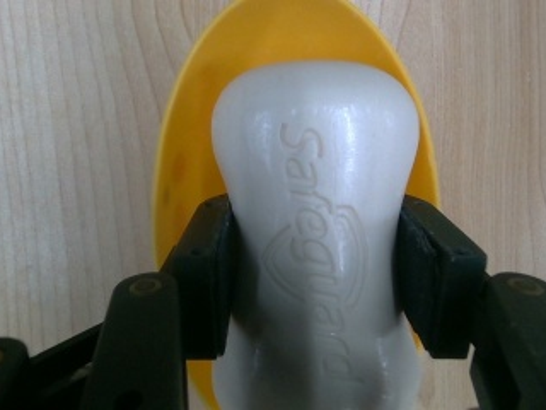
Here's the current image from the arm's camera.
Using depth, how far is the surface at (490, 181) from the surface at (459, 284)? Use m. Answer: 0.106 metres
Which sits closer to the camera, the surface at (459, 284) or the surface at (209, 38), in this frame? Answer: The surface at (459, 284)
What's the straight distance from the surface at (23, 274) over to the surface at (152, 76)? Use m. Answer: 0.094 metres
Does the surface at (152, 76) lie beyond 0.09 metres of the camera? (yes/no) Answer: Yes
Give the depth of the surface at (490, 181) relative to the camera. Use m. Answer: 0.155 metres
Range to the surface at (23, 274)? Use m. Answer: 0.150 metres
